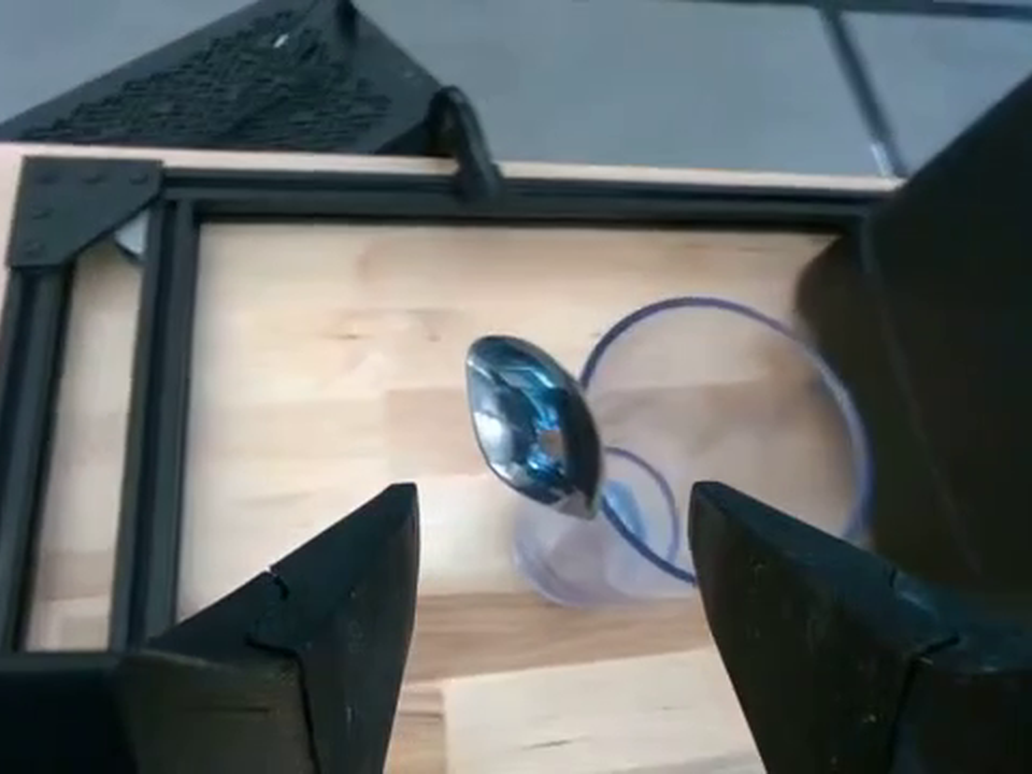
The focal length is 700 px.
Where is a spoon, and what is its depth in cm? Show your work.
Location: (534, 420)
Endpoints: (509, 339), (558, 510)
Size in the image = sqrt((558 - 509)^2 + (510 - 339)^2) = 178 px
True size: about 4.4 cm
Distance from the camera = focal length * true size / size in the image = 700 * 4.4 / 178 = 17.3 cm
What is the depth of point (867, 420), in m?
0.34
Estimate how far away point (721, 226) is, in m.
0.41
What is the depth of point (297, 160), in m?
0.37
